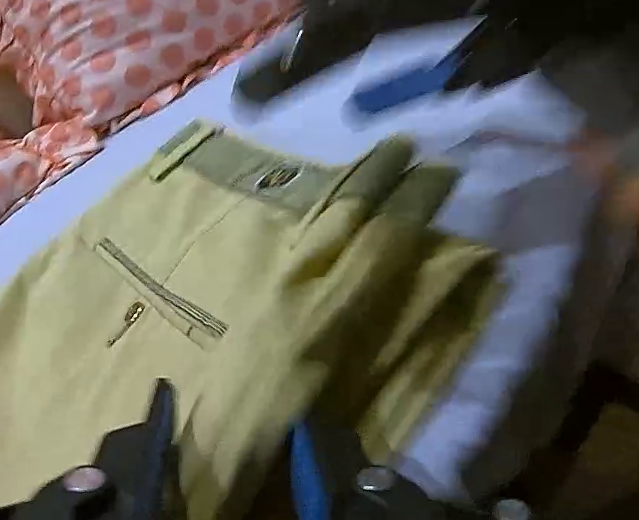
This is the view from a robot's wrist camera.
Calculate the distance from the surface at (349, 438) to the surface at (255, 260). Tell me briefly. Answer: About 98 millimetres apart.
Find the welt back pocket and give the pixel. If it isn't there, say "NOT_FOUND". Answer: (160, 287)
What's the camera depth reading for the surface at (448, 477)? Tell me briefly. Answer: Approximately 121 millimetres.
